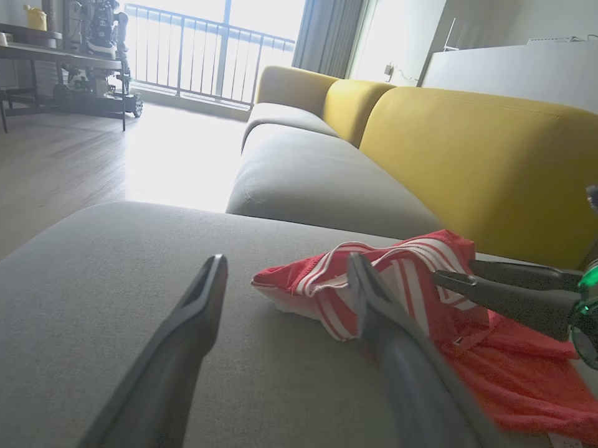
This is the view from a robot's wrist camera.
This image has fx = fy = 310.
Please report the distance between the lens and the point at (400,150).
1.178 m.
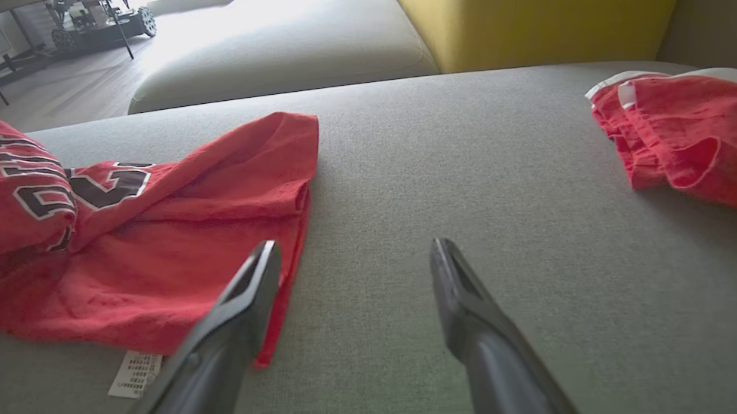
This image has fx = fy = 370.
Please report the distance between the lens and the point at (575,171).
0.263 m.
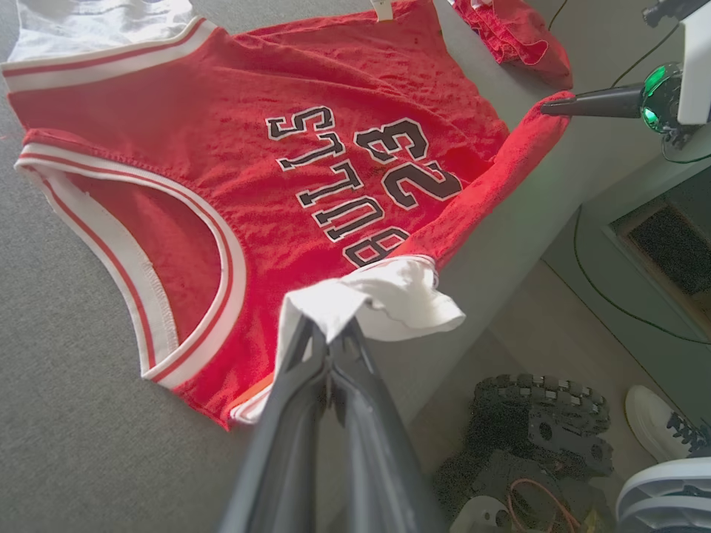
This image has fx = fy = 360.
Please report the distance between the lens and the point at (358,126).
0.320 m.
